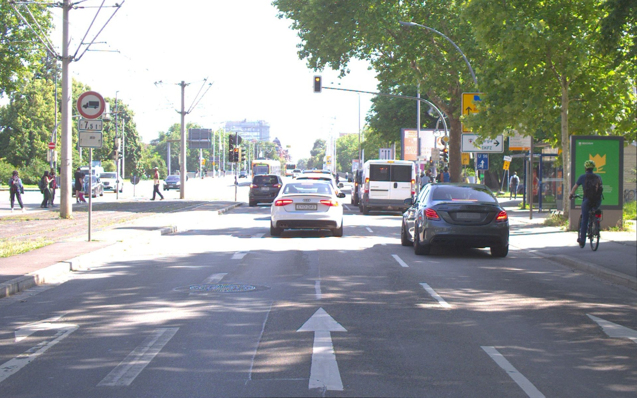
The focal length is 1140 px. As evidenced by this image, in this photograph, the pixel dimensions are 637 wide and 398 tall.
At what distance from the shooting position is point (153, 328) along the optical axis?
445 inches

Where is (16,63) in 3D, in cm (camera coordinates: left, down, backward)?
(1762, -770, -6678)

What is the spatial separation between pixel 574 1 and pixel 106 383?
24924mm

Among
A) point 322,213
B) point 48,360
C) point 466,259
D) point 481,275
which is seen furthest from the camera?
point 322,213

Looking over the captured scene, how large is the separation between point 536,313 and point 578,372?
3799mm

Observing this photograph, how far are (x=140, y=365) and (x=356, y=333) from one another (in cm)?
249

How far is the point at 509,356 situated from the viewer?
969cm

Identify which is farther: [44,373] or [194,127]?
[194,127]

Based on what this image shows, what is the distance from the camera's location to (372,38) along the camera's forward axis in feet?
171

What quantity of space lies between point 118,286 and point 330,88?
5210 cm

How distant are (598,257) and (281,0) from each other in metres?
38.0

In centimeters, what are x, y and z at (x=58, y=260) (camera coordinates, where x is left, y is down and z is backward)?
(421, 106, -1861)

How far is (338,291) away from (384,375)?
19.5ft

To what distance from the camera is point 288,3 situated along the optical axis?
181 feet

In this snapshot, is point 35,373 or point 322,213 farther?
point 322,213

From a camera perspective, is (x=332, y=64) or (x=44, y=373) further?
(x=332, y=64)

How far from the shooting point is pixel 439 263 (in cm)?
1997

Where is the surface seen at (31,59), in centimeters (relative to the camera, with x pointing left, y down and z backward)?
(1567, -740, -6245)

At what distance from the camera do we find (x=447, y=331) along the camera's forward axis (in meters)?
11.1

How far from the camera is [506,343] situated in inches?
408

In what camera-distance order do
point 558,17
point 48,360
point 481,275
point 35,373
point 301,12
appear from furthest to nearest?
point 301,12 > point 558,17 > point 481,275 > point 48,360 > point 35,373

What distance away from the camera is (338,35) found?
51.2 meters

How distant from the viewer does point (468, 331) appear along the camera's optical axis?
1107 centimetres
